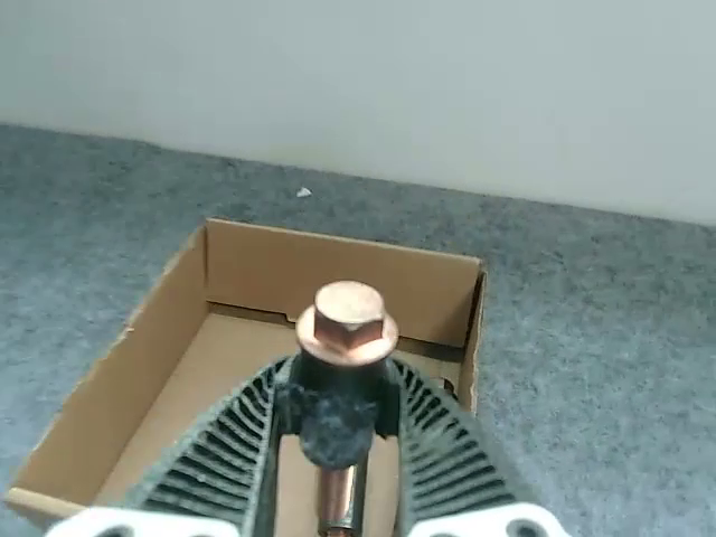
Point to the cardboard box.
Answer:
(335, 274)

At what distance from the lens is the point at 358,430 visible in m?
0.113

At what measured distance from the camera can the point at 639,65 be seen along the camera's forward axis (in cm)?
29.9

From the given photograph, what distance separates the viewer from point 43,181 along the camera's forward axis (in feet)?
1.296

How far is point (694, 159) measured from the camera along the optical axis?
12.88 inches

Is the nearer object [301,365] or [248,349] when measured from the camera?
[301,365]

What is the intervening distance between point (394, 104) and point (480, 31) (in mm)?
74

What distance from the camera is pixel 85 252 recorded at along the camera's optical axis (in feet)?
1.103

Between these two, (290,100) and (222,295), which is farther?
(290,100)

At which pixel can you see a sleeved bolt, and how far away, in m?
(346, 321), 0.101 m

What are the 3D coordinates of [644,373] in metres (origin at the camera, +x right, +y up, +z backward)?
(0.144, -0.055, -0.266)

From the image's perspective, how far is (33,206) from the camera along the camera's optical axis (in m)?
0.373

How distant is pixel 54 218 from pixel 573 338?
356 mm

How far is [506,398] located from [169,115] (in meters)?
0.339

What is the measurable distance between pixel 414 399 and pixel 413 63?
28.0 cm

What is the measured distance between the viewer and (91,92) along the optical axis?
41.7 centimetres

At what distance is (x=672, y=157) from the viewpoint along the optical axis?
0.330 meters

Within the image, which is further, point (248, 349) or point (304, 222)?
point (304, 222)

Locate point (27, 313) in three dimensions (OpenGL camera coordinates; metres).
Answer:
(-0.202, -0.026, -0.298)
